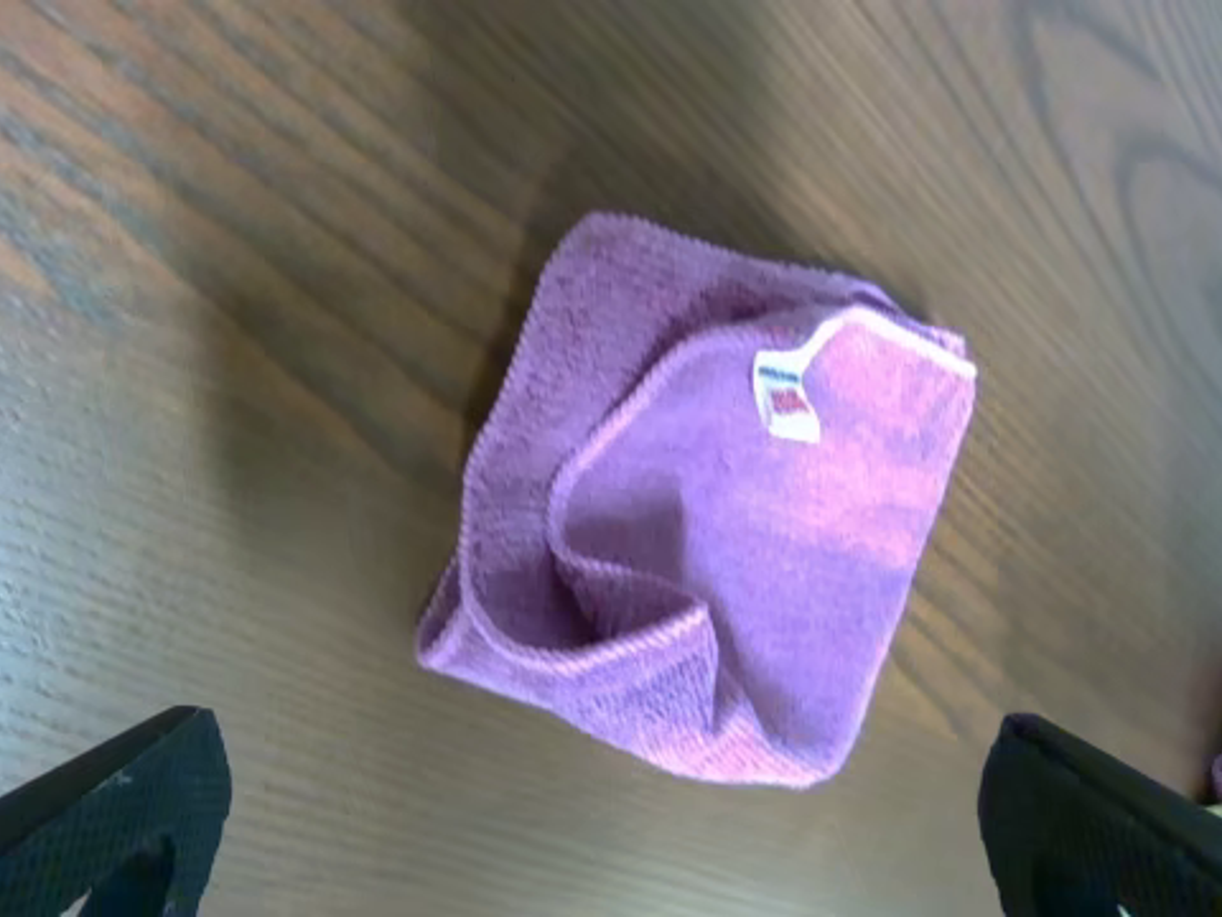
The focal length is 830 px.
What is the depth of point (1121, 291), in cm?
35.4
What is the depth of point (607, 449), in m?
0.21
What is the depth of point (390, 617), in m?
0.21
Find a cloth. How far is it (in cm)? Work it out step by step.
Position in the image: (673, 594)
Endpoints: (613, 743), (779, 267)
Size in the image = √((779 − 613)² + (743 − 267)²) = 504 px
Real size ≈ 13.1 cm
Distance from the camera = focal length × real size / size in the image = 830 × 13.1 / 504 = 21.6 cm
